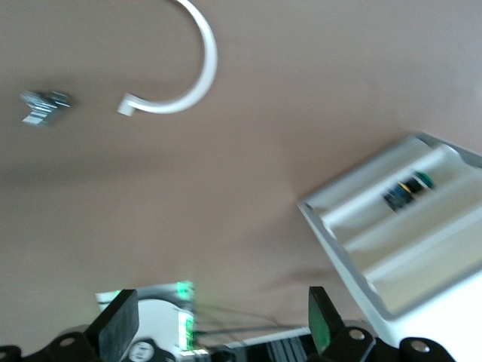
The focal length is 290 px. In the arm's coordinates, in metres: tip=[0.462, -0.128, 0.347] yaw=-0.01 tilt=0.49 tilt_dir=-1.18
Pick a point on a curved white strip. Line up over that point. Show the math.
Curved white strip: at (131, 103)
Spot straight below the gripper: (190, 113)
Offset right in the image ≈ -0.084 m
Offset up in the image ≈ 0.025 m
Image right, in the arm's axes = (cos(yaw), sin(yaw)) = (cos(-0.01), sin(-0.01)) = (1.000, -0.010)
Image up, in the arm's axes = (-sin(yaw), cos(yaw)) = (0.010, 1.000)
Move = offset right * image right + offset up * image up = -0.084 * (1.000, -0.010) + 0.025 * (0.010, 1.000) = (-0.084, 0.026) m
Target = tip + move = (0.462, -0.128) + (-0.084, 0.026) = (0.378, -0.102) m
Length of the move = sqrt((-0.084)^2 + 0.026^2) = 0.088 m
Already lined up (within 0.02 m)? 0.088 >= 0.02, so no
